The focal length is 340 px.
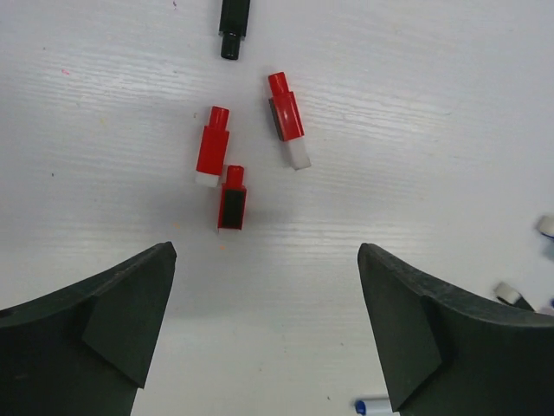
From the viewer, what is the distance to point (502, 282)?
0.244m

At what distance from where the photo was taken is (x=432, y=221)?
0.219 meters

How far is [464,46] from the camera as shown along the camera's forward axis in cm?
19.2

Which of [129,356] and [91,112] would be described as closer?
[129,356]

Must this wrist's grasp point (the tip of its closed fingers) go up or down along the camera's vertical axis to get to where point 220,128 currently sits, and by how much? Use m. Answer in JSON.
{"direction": "up", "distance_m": 0.058}

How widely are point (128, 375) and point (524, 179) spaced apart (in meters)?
0.253

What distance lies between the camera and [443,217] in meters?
0.220

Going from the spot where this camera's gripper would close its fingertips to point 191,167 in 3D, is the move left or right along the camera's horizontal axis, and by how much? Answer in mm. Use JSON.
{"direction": "left", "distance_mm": 41}

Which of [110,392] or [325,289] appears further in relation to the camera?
[325,289]

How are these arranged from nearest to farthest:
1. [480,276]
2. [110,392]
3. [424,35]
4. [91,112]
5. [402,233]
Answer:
[110,392] → [91,112] → [424,35] → [402,233] → [480,276]

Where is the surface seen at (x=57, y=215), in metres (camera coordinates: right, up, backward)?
(-0.115, -0.001, -0.174)

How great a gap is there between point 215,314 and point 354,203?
0.356ft

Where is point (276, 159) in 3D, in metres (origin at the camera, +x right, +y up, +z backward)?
(-0.002, 0.030, -0.189)

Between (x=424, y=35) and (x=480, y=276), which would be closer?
(x=424, y=35)

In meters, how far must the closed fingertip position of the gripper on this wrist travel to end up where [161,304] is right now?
0.048

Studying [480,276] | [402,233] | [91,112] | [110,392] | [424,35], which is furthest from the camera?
[480,276]

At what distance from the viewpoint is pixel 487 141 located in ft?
0.694

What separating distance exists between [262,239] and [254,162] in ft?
0.149

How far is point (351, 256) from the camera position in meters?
0.214

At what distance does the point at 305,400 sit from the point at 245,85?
0.695 feet

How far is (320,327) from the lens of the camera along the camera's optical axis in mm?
224

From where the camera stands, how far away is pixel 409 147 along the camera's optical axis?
0.203 meters

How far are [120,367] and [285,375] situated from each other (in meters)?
0.153

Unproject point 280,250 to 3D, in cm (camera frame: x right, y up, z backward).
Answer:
(0.0, -2.3, -20.4)

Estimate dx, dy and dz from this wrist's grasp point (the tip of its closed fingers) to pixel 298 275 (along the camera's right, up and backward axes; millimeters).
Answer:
(17, -22, -61)

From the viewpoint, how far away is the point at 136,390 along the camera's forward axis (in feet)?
0.370

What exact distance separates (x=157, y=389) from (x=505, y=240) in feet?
0.834
